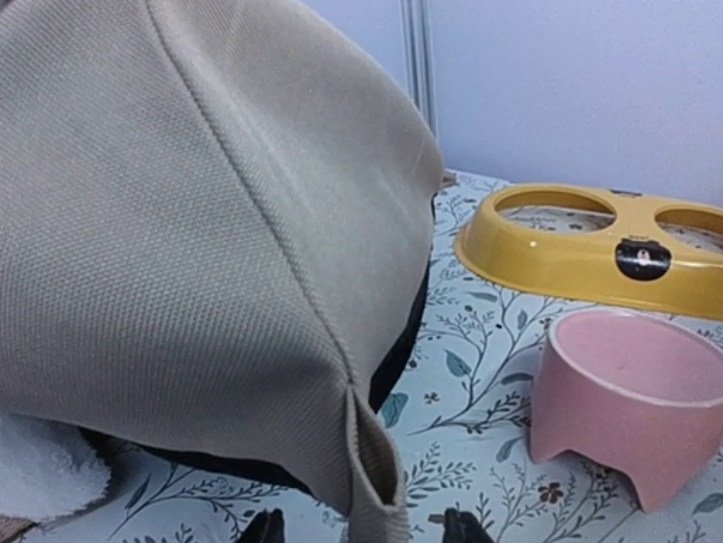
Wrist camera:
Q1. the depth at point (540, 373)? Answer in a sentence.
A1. In camera coordinates, point (540, 373) has a depth of 251 mm.

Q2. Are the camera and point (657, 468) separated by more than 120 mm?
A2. yes

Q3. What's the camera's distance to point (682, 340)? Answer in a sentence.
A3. The camera is separated from point (682, 340) by 253 mm.

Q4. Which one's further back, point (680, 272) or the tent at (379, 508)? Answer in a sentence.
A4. For point (680, 272) versus the tent at (379, 508), the deeper object is point (680, 272).

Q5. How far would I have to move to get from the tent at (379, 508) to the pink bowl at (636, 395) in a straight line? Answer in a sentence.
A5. The distance of the tent at (379, 508) from the pink bowl at (636, 395) is about 177 mm.

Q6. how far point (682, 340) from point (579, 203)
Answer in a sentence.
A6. The Euclidean distance from point (682, 340) to point (579, 203) measures 282 mm.

